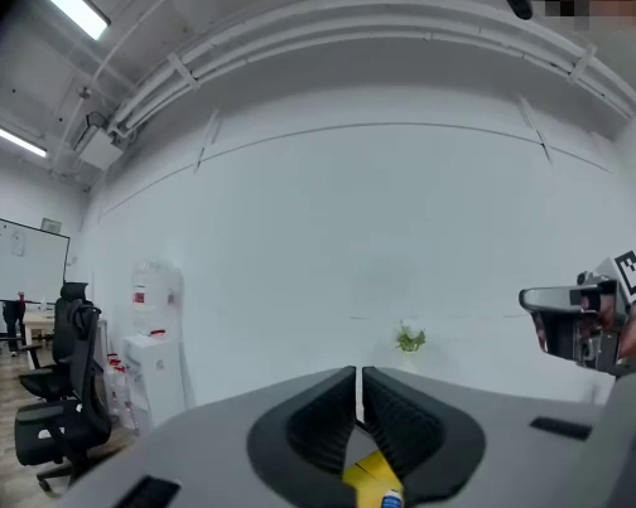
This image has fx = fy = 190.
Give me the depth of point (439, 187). 813 mm
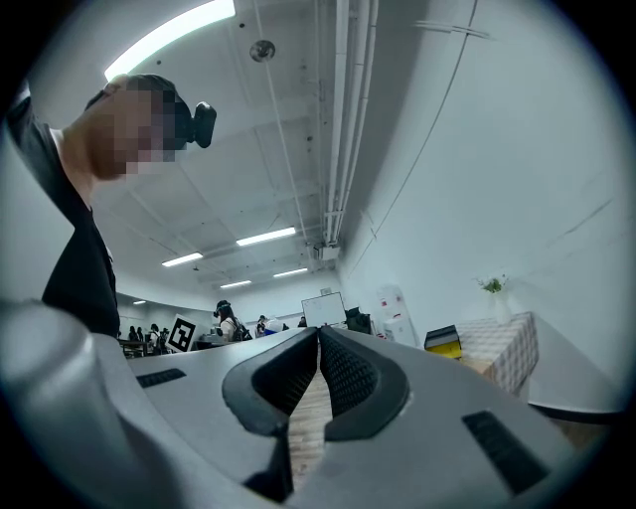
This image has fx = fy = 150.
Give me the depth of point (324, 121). 1725 mm
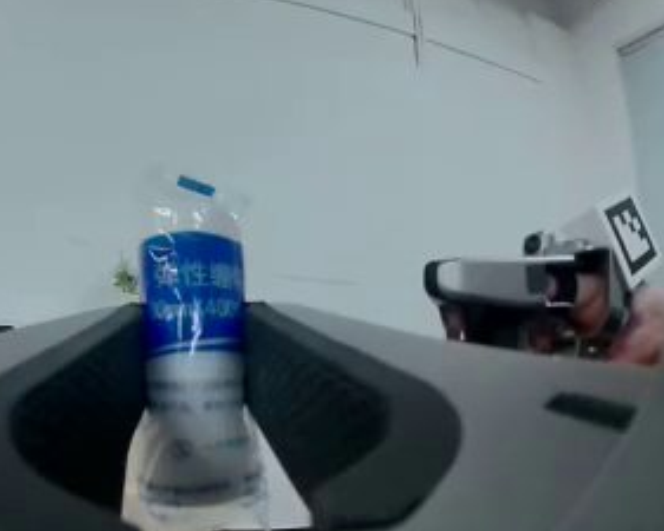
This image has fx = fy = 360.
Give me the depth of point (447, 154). 1590 mm
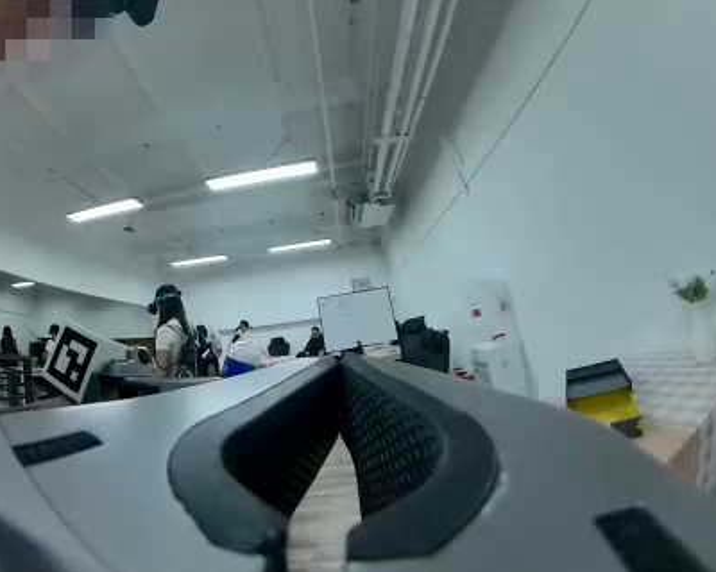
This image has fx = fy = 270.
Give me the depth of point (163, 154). 2787 mm
